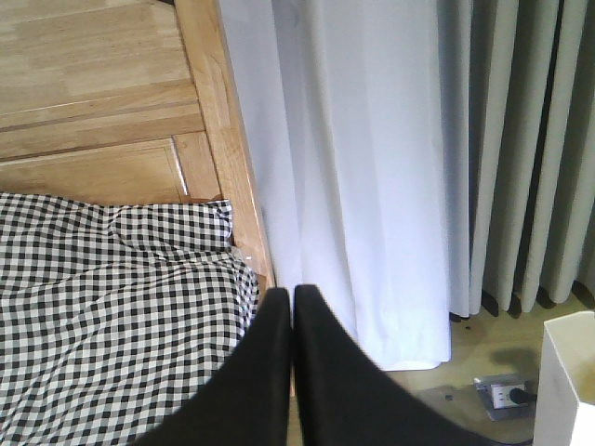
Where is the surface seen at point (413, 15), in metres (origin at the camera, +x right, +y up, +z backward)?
(0.232, 0.347, -0.865)

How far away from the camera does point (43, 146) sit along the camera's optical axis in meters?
0.864

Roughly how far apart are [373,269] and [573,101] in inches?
23.88

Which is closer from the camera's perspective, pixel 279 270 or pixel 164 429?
pixel 164 429

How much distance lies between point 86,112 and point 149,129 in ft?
0.372

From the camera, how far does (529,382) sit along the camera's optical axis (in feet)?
3.746

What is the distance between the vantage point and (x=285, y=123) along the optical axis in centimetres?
98.6

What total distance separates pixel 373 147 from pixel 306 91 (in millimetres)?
181

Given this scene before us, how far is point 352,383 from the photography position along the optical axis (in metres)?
0.065

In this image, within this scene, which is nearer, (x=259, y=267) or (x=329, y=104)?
(x=329, y=104)

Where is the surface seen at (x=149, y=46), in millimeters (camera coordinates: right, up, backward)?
(-234, 264, -790)

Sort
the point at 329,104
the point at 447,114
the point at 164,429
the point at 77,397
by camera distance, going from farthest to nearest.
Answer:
the point at 447,114 → the point at 329,104 → the point at 77,397 → the point at 164,429

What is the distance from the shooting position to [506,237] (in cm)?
121.1

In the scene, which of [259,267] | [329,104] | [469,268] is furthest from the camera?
[469,268]

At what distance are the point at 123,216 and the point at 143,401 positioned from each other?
0.339m

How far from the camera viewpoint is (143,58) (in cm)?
80.4

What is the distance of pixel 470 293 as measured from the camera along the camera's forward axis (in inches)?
50.36

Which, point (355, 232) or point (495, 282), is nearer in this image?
point (355, 232)

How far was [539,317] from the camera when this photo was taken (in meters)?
1.325

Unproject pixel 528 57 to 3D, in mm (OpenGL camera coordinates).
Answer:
(513, 310, -999)

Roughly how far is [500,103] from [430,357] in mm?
629

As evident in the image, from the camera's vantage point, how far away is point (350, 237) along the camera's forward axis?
3.273ft

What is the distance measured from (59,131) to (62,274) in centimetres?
26.4
